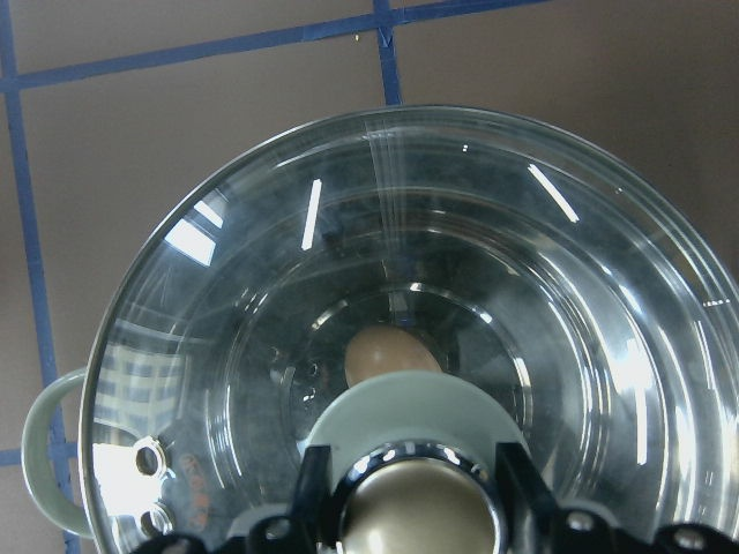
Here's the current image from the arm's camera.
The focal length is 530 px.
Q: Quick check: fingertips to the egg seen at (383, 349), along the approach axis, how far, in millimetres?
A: 96
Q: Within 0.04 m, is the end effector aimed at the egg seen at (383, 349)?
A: yes
